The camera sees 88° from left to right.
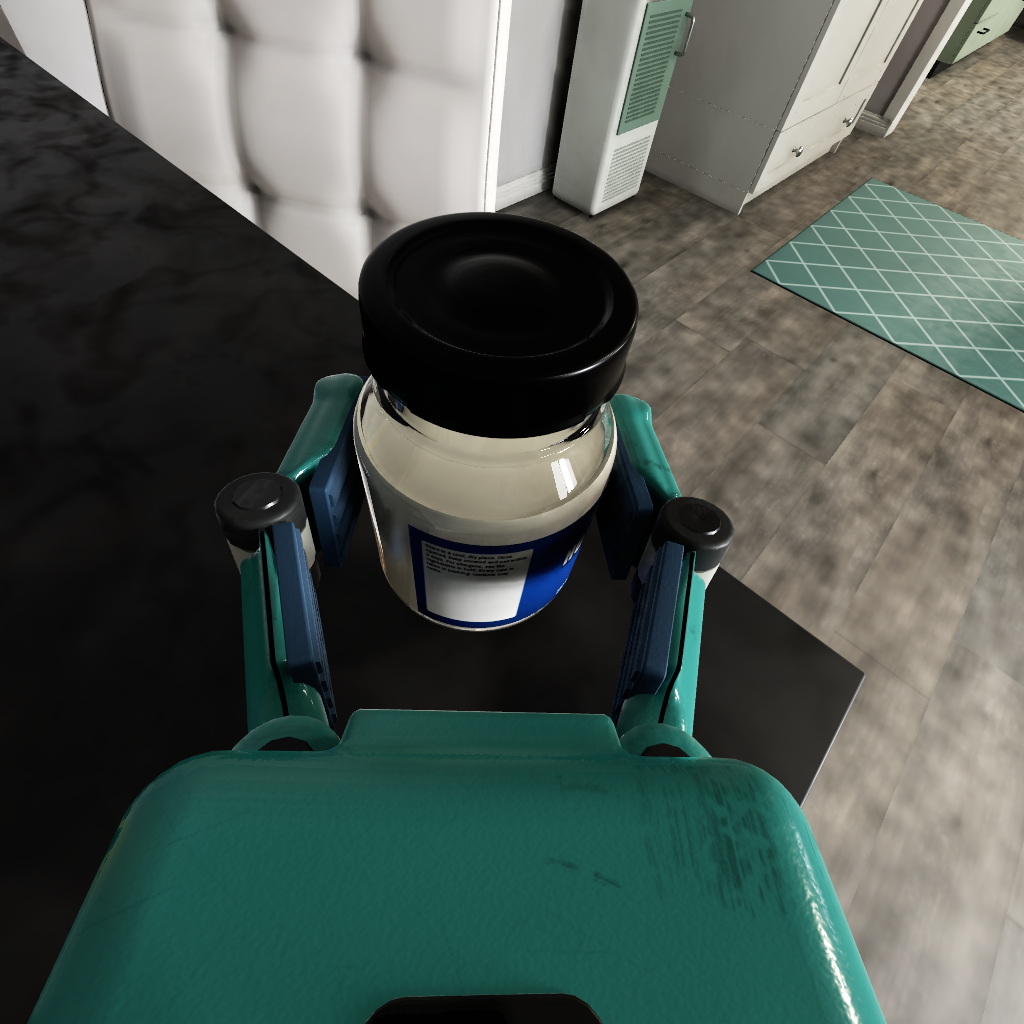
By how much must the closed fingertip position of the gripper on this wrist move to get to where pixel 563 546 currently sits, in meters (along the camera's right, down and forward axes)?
(0.019, 0.024, -0.016)

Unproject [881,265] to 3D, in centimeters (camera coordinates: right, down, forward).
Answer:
(133.9, -89.3, 189.7)

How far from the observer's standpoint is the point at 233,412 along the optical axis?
8.96 inches

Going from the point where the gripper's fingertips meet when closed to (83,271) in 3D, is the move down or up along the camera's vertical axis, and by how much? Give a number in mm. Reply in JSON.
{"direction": "up", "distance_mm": 108}

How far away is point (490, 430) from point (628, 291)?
0.036 metres

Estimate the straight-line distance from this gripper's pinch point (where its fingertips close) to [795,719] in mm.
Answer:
141

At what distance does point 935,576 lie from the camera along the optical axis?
1.140 meters

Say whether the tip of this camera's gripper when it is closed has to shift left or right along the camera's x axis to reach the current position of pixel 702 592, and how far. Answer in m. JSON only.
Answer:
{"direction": "right", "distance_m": 0.044}

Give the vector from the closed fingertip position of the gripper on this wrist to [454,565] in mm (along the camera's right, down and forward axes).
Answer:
(-5, 28, -21)

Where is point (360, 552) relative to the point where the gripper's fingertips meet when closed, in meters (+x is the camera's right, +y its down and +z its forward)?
(-0.050, 0.031, 0.061)

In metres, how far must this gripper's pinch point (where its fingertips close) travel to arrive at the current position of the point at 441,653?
0.079

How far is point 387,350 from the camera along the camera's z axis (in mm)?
82

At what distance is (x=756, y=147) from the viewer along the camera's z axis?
184.9 centimetres

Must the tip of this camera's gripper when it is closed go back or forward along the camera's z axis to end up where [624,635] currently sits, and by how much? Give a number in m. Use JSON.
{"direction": "forward", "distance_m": 0.053}

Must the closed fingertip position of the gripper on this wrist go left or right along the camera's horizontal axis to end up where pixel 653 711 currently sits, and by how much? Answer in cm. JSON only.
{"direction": "right", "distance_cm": 2.9}

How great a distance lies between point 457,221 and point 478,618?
0.092 meters

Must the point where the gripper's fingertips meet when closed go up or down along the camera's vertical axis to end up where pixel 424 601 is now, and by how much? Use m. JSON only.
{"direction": "down", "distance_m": 0.040}

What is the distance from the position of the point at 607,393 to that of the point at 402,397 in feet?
0.117

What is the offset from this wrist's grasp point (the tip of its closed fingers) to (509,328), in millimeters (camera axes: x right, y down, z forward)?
(7, -14, -49)

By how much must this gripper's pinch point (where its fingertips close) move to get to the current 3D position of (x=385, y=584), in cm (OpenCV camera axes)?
(-3.9, 4.2, 5.4)
